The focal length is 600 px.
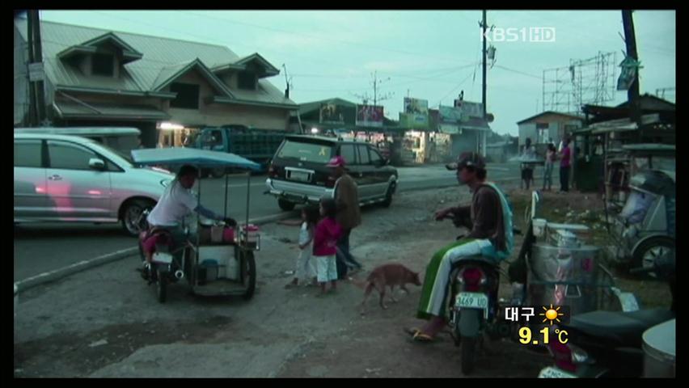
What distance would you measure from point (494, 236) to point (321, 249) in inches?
101

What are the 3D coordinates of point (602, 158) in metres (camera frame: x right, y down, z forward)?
(7.58, -1.06, 17.73)

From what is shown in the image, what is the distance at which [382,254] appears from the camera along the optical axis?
31.6ft

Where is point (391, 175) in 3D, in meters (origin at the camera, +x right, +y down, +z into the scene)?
(1.24, -0.48, 15.84)

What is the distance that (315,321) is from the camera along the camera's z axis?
5934 millimetres

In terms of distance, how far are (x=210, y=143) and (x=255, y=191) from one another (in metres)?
7.68

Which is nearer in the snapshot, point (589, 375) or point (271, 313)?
point (589, 375)

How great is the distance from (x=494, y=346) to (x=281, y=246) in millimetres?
5493

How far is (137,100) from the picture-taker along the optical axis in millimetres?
28516

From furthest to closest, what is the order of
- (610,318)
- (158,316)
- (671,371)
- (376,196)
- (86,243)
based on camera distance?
(376,196) → (86,243) → (158,316) → (610,318) → (671,371)

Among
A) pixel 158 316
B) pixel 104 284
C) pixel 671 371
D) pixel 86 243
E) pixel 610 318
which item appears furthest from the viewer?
pixel 86 243

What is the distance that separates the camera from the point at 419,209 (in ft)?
51.9

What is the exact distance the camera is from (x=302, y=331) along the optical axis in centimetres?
559

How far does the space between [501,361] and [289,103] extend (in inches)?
1192

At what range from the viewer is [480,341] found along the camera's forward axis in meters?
4.63

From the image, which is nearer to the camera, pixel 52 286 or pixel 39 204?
pixel 52 286

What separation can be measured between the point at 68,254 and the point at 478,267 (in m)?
6.62

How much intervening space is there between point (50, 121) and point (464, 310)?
22.9m

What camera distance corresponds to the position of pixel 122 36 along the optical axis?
32.4 metres

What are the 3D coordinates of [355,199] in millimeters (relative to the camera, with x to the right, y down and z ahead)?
(146, 70, 8078)

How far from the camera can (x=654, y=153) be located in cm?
898

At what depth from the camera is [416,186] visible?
2292 cm

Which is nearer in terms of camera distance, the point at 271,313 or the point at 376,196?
the point at 271,313
